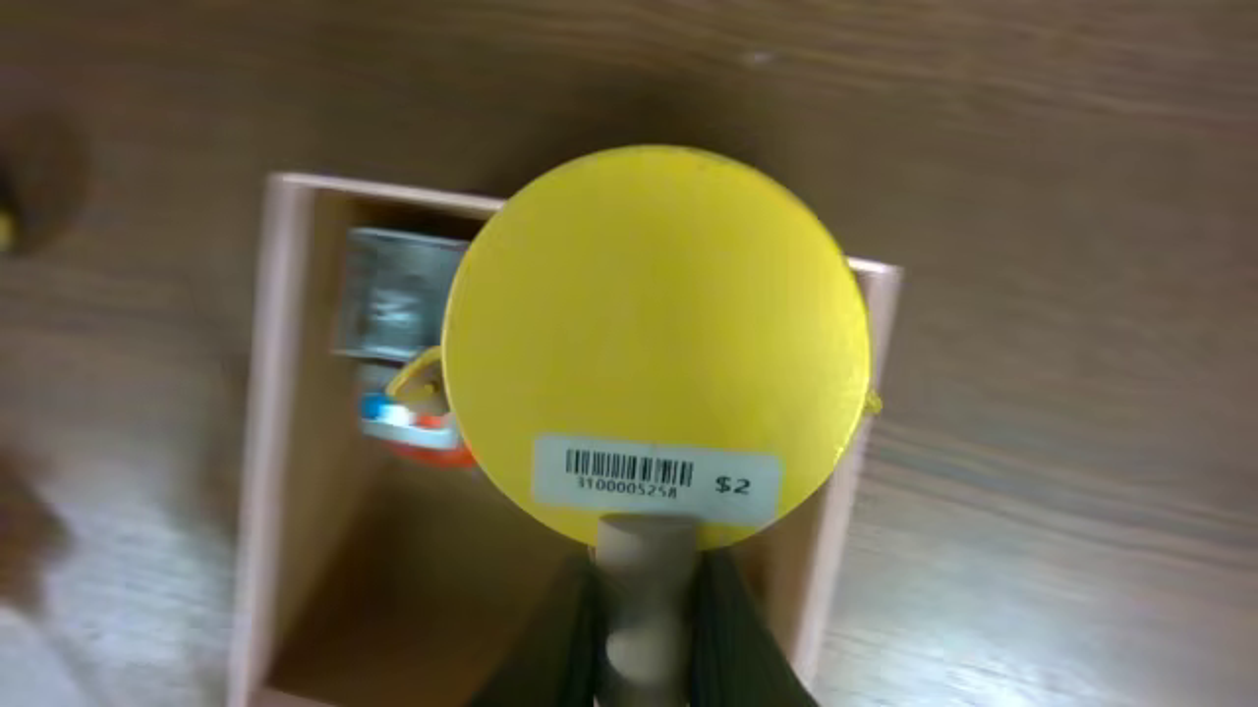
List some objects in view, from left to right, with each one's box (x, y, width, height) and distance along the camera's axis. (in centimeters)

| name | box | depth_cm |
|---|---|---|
| open cardboard box | [230, 175, 670, 532] | 30.5 |
| yellow object | [442, 145, 435, 399] | 7.8 |

